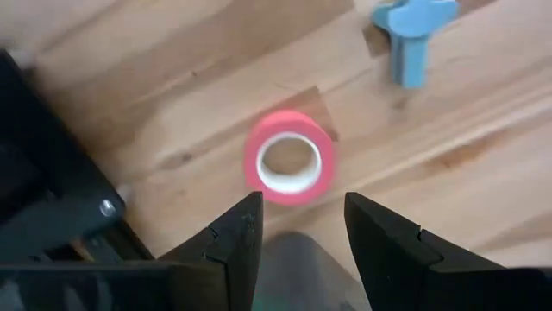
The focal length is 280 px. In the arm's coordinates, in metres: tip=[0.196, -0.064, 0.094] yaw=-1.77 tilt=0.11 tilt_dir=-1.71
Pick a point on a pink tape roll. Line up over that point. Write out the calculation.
Pink tape roll: pixel (289, 157)
Spot straight below the gripper: (276, 137)
Error right in the image ≈ 0.010 m
Error up in the image ≈ -0.016 m
Image right, in the arm's axes = (cos(yaw), sin(yaw)) = (cos(-1.77), sin(-1.77)) = (-0.198, -0.980)
Image up, in the arm's axes = (-sin(yaw), cos(yaw)) = (0.980, -0.198)
Move = error right × image right + error up × image up = 0.010 × (-0.198, -0.980) + (-0.016) × (0.980, -0.198) = (-0.018, -0.007) m
New position = tip + move = (0.196, -0.064) + (-0.018, -0.007) = (0.178, -0.071) m
Length of the move = √((-0.018)² + (-0.007)²) = 0.019 m
Lined up before moving (within 0.02 m)? 0.019 < 0.02, so yes
